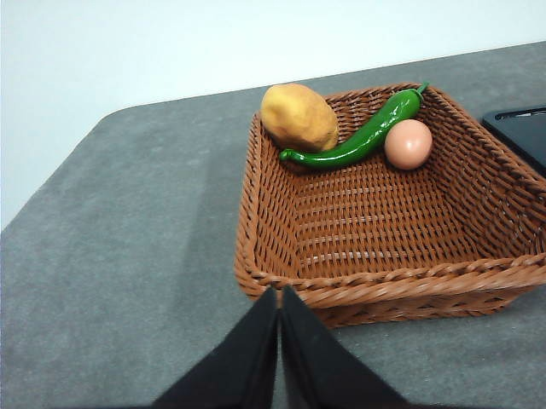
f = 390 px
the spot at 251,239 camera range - 24 centimeters
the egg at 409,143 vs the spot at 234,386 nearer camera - The spot at 234,386
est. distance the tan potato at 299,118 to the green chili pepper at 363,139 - 7 centimeters
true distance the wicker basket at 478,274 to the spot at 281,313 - 12 centimeters
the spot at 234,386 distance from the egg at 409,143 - 32 centimeters
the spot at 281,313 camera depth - 12 centimeters
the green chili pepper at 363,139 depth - 39 centimeters
